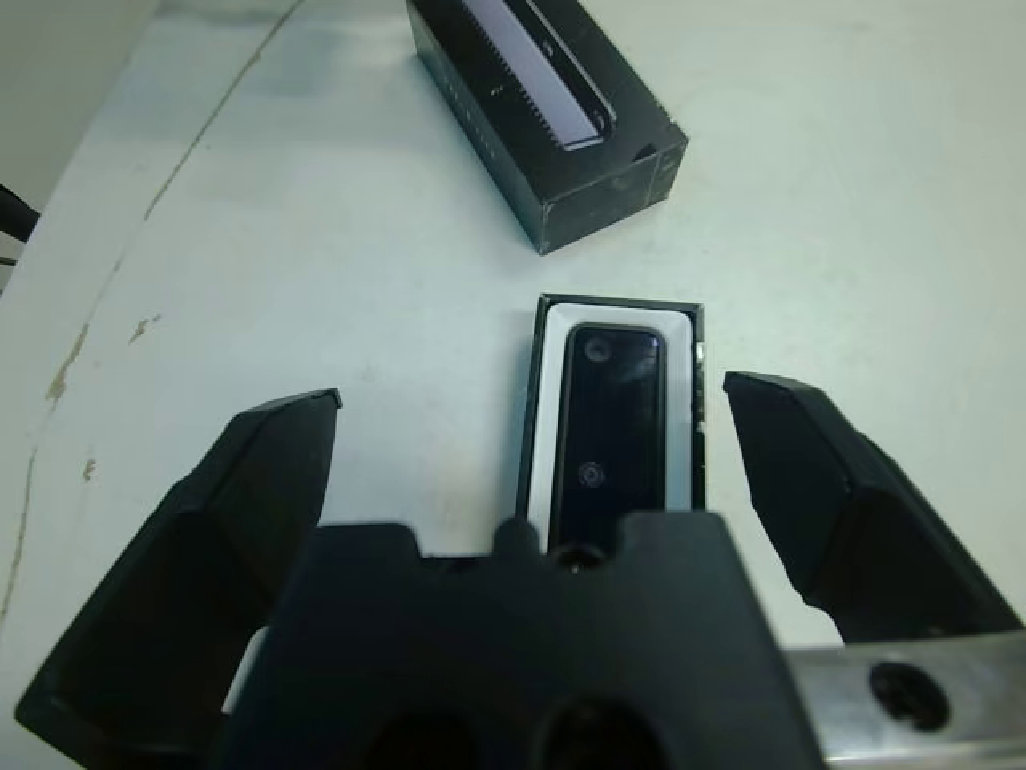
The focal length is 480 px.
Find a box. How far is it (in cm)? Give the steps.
Location: (579, 145)
Edge pixels: (470, 139), (615, 50)
Size in pixels = √((615 − 470)² + (139 − 50)²) = 170 px
True size ≈ 5.7 cm
Distance = focal length × true size / size in pixels = 480 × 5.7 / 170 = 16.1 cm
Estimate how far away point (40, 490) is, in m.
0.148
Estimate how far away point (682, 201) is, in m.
0.175
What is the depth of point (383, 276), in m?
0.168
